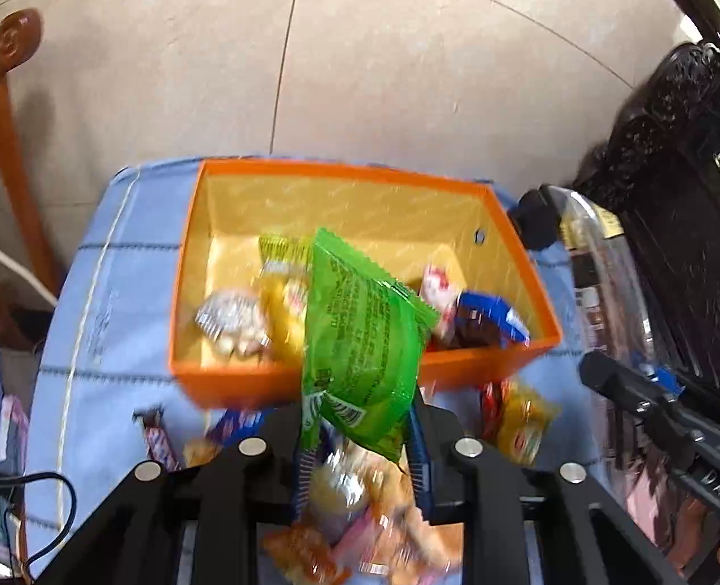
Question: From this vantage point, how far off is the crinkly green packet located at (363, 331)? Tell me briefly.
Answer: Approximately 103 millimetres.

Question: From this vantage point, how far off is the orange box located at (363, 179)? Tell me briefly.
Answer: Approximately 366 millimetres.

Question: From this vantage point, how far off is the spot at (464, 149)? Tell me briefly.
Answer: Approximately 475 millimetres.

